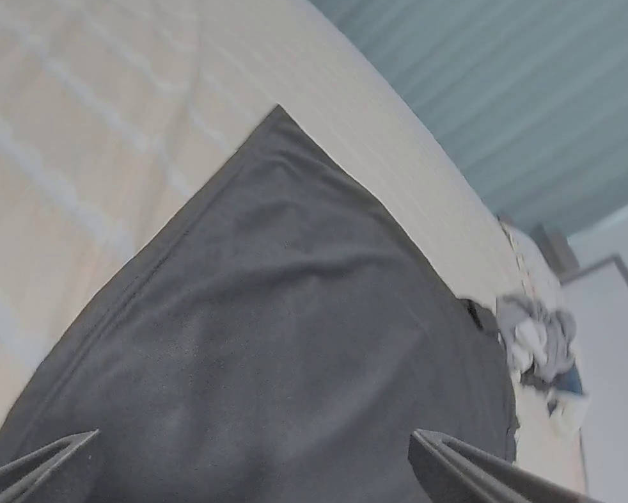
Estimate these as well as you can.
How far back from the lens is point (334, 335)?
260 mm
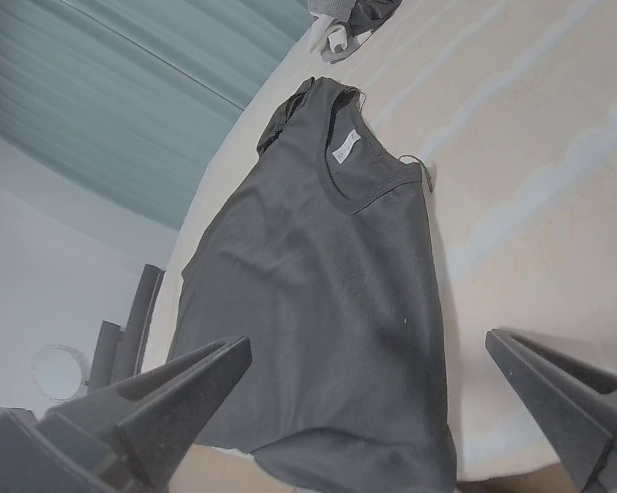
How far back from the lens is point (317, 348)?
165 mm
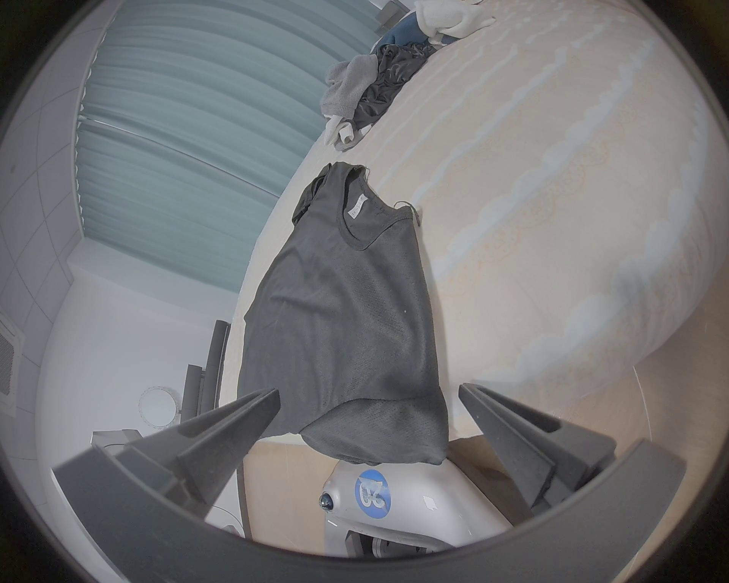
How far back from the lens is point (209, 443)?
41 mm
